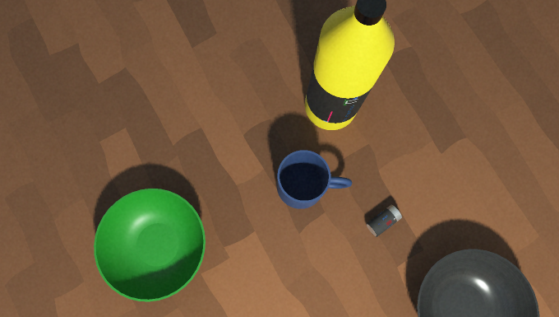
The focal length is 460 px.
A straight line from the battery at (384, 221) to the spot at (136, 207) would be 38.0 cm long.
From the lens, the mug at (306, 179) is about 73.8 cm away.
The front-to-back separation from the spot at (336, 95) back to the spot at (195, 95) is 16.1 cm.
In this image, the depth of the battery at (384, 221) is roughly 70.5 cm.
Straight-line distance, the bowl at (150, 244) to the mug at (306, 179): 26.5 cm.
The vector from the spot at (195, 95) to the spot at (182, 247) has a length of 25.0 cm.
